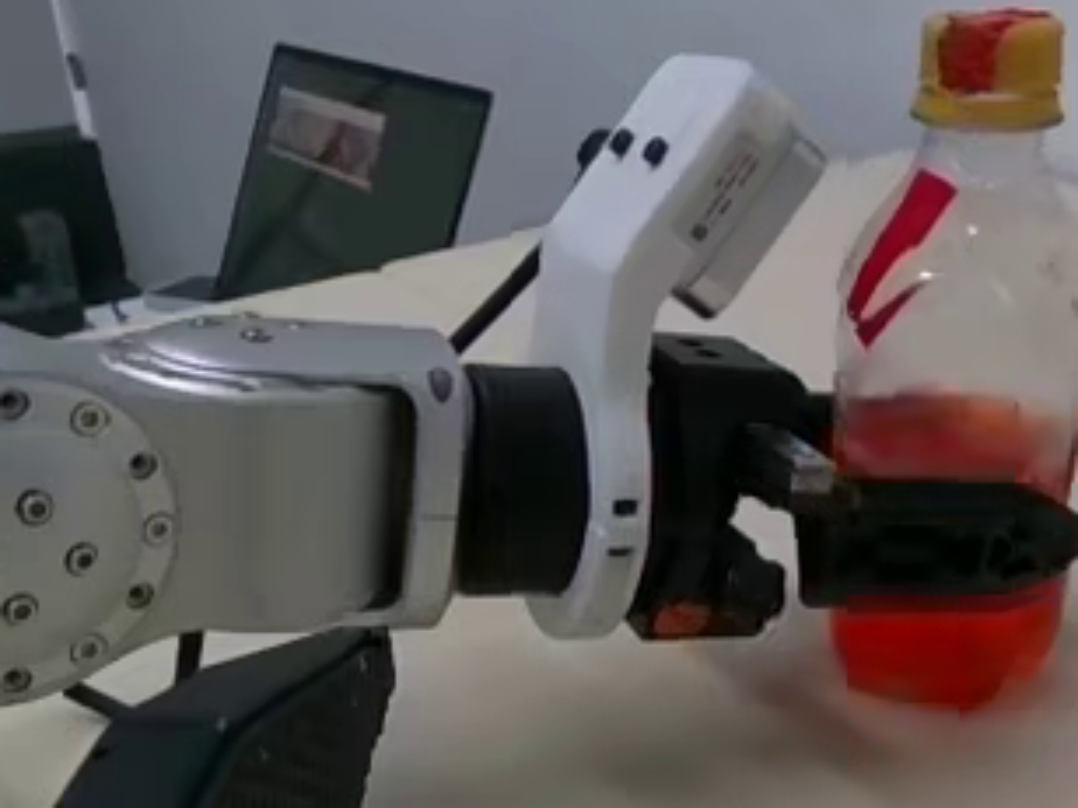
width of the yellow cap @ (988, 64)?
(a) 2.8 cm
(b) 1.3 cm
a

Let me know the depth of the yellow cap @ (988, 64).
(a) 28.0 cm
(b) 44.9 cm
a

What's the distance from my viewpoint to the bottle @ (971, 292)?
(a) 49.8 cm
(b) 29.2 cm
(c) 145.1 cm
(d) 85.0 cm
b

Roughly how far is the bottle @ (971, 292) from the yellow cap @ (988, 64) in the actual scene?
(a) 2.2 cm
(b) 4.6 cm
b

